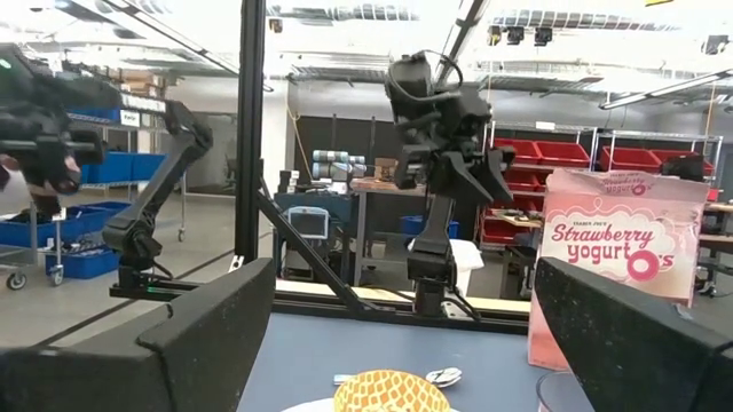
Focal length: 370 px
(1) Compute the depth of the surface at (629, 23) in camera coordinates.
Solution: 324.3 centimetres
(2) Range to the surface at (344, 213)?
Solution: 247.7 centimetres
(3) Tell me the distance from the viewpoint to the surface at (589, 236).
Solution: 50.3 centimetres
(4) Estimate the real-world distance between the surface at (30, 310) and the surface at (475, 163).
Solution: 261.4 centimetres
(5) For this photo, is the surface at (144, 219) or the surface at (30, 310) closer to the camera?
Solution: the surface at (144, 219)
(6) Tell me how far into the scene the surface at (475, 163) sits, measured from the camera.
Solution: 46.5 centimetres
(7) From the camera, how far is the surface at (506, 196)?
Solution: 44.7 centimetres
